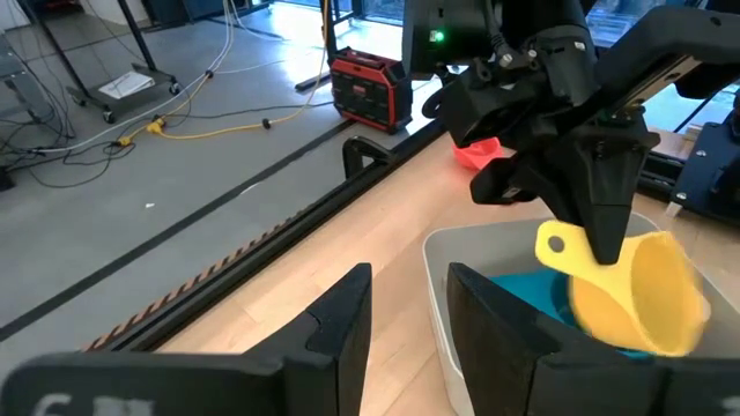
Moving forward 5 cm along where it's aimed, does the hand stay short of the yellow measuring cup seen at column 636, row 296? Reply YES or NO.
YES
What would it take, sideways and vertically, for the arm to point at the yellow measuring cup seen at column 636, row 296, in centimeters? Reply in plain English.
16.3 cm right and 8.1 cm down, then it's aligned.
